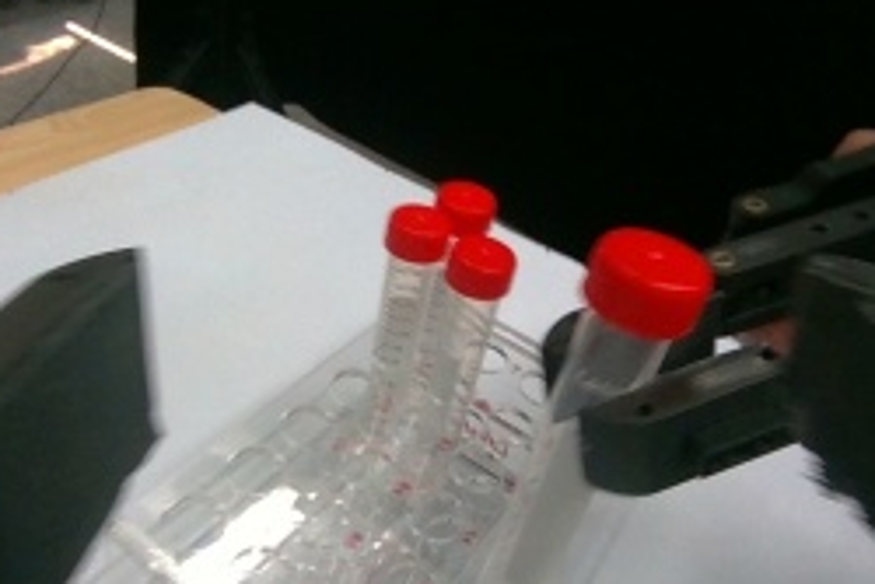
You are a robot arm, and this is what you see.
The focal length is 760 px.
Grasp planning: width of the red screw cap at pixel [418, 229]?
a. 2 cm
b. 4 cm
a

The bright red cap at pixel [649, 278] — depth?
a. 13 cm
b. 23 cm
a

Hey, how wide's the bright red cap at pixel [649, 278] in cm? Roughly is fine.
2 cm.

